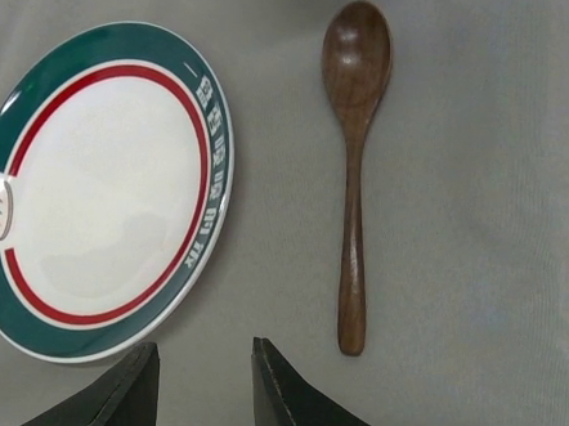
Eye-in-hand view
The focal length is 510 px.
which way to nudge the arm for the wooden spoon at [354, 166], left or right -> For the wooden spoon at [354, 166], it's right.
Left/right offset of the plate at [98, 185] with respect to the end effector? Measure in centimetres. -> It's 7.0 cm left.
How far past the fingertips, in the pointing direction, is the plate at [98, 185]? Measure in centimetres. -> 16.5 cm forward.
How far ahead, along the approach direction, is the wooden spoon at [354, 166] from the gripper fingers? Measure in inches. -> Close to 4.3 in.
